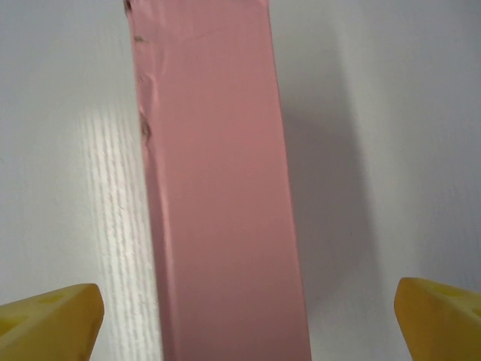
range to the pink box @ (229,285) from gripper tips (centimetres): 2.8
